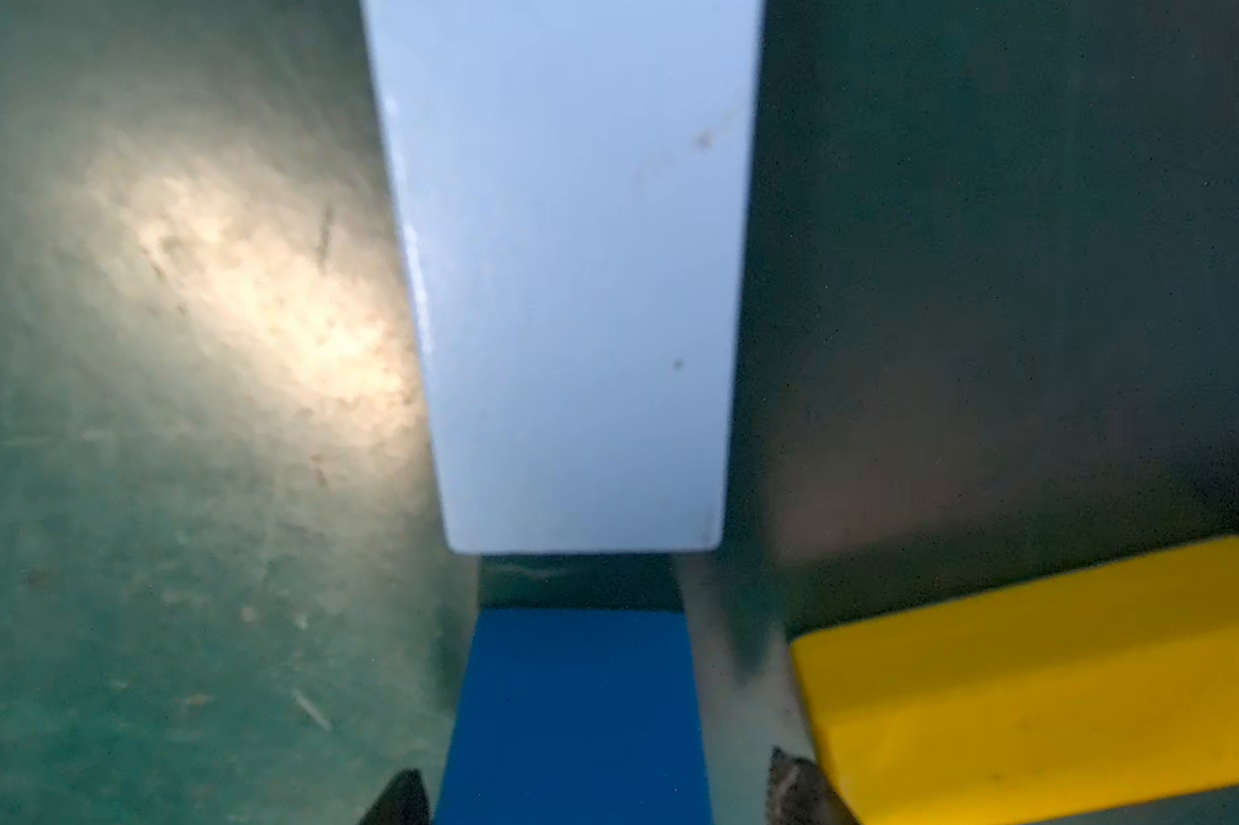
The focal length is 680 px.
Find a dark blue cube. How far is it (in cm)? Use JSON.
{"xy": [570, 788], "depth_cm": 7.4}
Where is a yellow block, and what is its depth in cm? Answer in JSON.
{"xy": [1056, 691], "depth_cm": 8.1}
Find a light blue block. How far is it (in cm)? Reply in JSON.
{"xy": [565, 213], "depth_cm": 5.6}
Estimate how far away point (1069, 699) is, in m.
0.081
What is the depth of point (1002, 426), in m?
0.079
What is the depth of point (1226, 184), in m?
0.067
